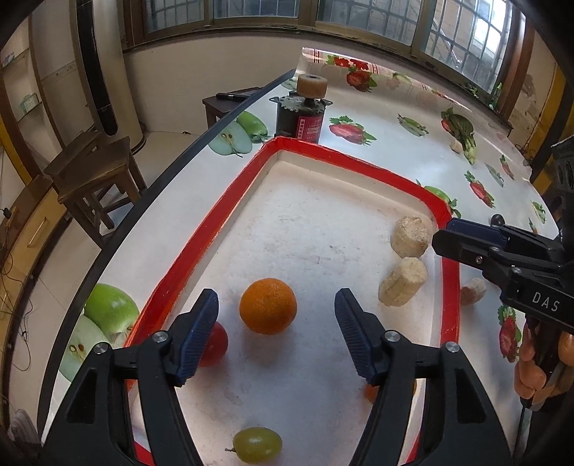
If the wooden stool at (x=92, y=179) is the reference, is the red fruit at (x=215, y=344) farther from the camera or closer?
closer
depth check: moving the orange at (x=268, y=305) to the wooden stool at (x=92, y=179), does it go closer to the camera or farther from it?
farther
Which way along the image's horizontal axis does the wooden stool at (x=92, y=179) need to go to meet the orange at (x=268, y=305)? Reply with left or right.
right
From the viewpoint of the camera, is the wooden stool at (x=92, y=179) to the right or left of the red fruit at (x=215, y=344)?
left
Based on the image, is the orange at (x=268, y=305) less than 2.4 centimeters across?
no
